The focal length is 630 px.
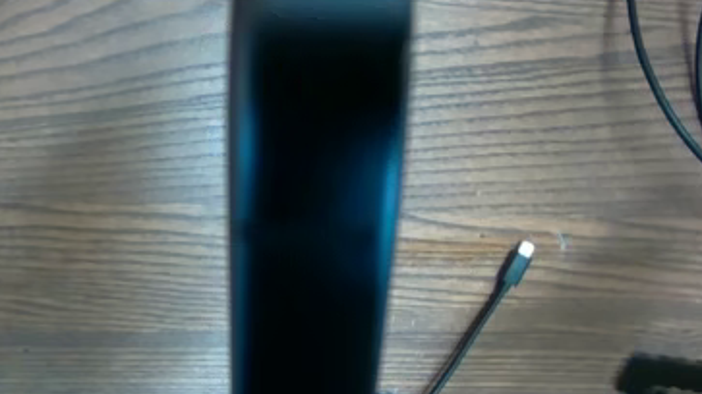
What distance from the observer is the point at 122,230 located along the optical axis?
33.7 cm

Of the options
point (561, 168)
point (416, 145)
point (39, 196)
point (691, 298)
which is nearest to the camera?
point (39, 196)

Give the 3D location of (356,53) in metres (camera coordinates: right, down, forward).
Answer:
(0.000, -0.009, 0.039)

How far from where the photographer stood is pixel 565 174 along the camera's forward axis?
1.345 feet

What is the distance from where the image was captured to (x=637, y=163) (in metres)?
0.423

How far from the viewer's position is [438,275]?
1.281 feet

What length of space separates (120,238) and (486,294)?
22.3 cm

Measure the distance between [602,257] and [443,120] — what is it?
0.138 metres

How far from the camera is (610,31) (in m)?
0.412

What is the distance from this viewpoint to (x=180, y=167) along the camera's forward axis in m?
0.344

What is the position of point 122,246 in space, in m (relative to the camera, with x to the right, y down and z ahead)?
(-0.127, 0.027, 0.337)

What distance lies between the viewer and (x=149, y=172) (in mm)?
340

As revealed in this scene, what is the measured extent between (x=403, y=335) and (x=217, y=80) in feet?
0.614

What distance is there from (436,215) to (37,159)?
231 mm

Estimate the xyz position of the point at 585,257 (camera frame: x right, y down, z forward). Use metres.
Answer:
(0.146, 0.039, 0.417)

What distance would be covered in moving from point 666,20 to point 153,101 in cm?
31.8

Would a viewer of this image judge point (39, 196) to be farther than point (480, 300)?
No

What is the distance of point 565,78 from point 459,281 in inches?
5.48

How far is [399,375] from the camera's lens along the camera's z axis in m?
0.388

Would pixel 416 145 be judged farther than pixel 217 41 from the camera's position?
Yes

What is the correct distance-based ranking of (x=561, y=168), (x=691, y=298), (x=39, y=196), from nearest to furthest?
(x=39, y=196) < (x=561, y=168) < (x=691, y=298)

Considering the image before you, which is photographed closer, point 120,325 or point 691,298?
point 120,325

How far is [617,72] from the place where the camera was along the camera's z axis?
415 mm
